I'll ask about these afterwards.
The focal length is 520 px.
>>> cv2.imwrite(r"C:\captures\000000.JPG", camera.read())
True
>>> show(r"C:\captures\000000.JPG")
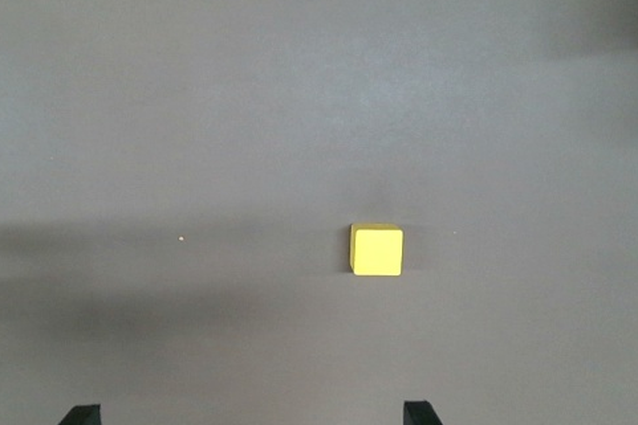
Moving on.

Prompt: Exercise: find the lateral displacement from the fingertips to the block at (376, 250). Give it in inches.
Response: 4.3 inches right.

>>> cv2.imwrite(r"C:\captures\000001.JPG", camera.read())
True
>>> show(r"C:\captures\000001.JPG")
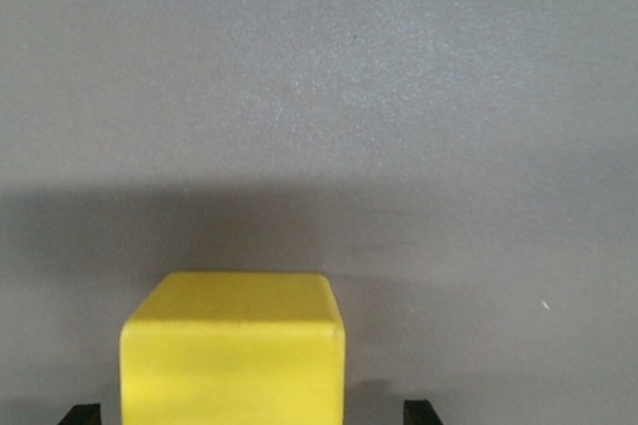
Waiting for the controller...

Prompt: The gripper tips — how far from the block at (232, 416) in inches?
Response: 1.9 inches.

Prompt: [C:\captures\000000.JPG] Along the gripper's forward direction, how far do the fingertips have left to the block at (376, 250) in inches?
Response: 15.2 inches.

